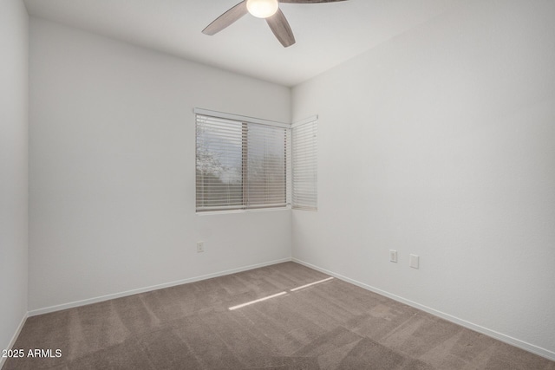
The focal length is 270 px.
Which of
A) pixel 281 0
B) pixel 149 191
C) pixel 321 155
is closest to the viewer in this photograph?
pixel 281 0

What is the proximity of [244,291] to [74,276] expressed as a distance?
5.37 ft

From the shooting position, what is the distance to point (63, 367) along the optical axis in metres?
1.73

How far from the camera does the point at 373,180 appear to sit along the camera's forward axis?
2992 mm

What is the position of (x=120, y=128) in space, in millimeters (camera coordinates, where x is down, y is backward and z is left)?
(-579, -2811, 1607)

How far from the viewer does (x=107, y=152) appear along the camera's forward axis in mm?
2732

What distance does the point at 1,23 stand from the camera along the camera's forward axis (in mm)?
1710

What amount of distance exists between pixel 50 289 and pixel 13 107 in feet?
5.26

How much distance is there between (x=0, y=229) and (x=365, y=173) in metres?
3.06

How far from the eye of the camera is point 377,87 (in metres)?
2.93

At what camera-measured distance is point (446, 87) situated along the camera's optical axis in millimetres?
2365

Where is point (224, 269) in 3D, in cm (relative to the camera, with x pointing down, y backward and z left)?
(108, -350, 68)

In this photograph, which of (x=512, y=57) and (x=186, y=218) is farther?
(x=186, y=218)

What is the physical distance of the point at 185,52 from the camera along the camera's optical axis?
10.0 ft

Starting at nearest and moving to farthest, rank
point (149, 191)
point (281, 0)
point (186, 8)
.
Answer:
point (281, 0), point (186, 8), point (149, 191)

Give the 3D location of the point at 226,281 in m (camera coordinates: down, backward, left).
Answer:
(1.16, -3.29, 0.61)

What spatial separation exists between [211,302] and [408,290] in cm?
192

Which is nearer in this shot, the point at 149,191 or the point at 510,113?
the point at 510,113

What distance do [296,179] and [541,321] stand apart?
2912 millimetres

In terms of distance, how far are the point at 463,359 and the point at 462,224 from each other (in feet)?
3.24

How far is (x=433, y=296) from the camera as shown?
2.46 meters

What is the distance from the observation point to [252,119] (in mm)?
3768

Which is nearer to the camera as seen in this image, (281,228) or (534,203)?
(534,203)
